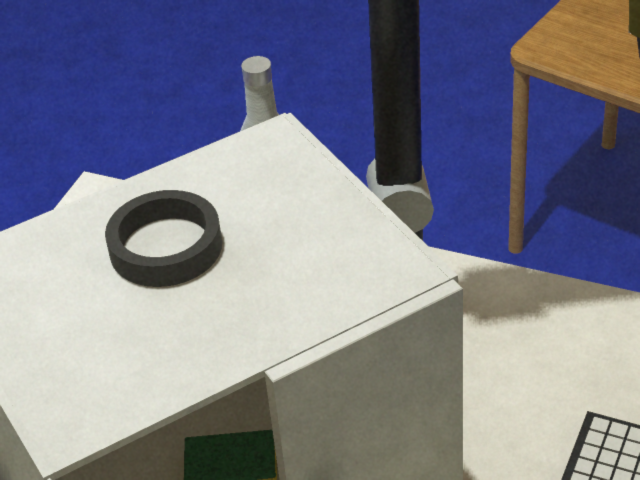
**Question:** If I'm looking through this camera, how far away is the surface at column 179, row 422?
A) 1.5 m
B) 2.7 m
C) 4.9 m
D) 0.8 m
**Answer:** A

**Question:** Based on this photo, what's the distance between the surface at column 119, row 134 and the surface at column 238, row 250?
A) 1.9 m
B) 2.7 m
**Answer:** A

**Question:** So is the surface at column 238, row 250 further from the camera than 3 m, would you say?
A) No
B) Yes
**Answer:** A

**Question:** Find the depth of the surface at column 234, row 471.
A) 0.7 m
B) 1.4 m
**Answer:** B

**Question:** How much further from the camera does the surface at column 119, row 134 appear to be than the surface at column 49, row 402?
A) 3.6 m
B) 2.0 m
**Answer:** B

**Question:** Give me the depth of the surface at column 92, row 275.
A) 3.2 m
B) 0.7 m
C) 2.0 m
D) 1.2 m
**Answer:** D

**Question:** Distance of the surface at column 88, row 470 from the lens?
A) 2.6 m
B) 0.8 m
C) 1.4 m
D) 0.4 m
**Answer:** C

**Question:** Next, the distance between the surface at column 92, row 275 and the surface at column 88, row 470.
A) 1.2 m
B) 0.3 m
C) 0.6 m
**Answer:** B

